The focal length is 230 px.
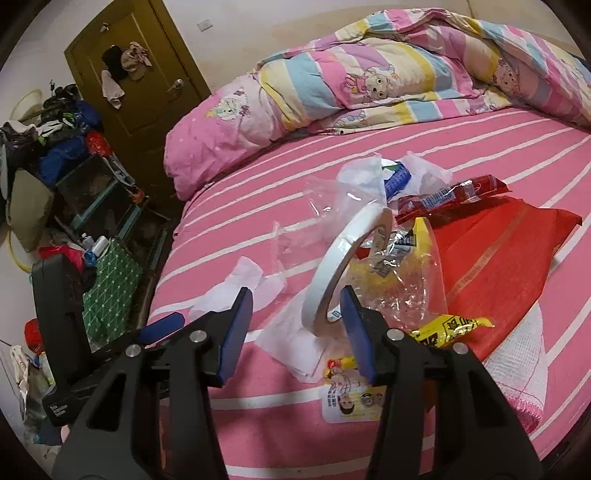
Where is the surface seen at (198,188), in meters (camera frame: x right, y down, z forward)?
(-0.249, -0.123, 0.531)

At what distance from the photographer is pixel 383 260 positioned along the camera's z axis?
0.423 ft

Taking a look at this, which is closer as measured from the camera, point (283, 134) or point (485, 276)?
point (485, 276)

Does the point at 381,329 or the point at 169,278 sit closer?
the point at 381,329

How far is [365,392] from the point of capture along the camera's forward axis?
0.113m

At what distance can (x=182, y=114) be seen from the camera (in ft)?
4.086

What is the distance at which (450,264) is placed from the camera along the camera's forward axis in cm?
12.1

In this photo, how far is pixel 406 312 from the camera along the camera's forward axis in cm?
10.4

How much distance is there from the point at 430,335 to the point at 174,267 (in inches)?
13.86

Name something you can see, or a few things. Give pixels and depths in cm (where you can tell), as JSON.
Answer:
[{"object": "red wrapper", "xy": [454, 195], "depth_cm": 14.2}, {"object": "yellow snack wrapper", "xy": [448, 326], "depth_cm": 7.8}, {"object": "white tape roll", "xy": [345, 273]}, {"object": "red bag", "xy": [495, 254]}]

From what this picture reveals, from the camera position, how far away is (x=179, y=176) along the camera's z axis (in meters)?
0.520

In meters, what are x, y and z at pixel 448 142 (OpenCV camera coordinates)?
(0.264, -0.165, 0.306)

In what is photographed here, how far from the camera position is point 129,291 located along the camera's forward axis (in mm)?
856

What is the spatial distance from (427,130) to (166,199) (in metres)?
1.824

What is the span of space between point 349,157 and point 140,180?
68.91 inches

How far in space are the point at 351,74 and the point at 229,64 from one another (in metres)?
1.213

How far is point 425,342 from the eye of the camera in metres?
0.082

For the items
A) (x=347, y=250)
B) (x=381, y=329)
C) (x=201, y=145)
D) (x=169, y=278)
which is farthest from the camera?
(x=201, y=145)
